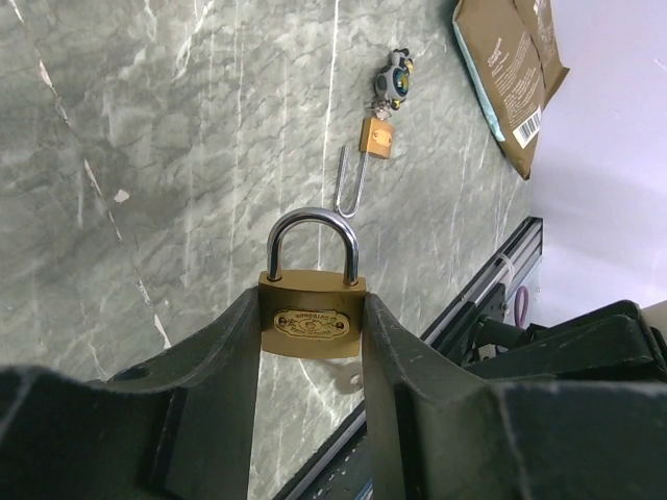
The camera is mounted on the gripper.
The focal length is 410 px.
1. Comparing closeness to the camera, which of these claims is a mistake: the steel shackle is nearer or the brown packet @ column 505, row 39 is nearer?
the brown packet is nearer
2. Pushing the brown packet @ column 505, row 39 from its left side in the image, would it travel toward the middle or the edge of the photo?
the edge
3. If this photo were rotated 360 degrees, which side would the brown packet @ column 505, row 39 be on, right or left?
right
4. In a depth image where larger numbers mean farther from the camera, which would have the larger value, the steel shackle or the brown packet @ column 505, row 39?
the brown packet
